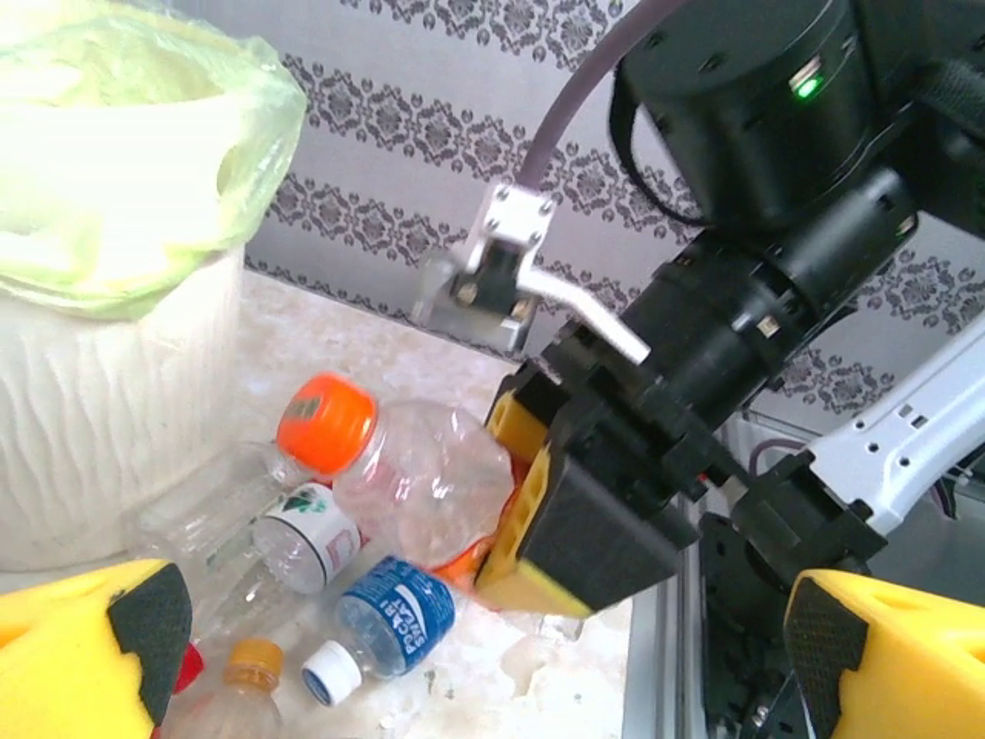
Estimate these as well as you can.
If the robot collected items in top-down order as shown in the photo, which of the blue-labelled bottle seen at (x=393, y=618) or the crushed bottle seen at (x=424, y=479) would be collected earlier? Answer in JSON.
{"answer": "the crushed bottle"}
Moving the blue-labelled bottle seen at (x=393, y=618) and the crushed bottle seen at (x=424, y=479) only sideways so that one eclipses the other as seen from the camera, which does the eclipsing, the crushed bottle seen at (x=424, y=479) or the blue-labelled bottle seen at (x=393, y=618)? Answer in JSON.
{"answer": "the crushed bottle"}
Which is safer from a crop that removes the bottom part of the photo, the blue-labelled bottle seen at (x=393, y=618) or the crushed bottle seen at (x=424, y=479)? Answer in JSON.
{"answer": "the crushed bottle"}
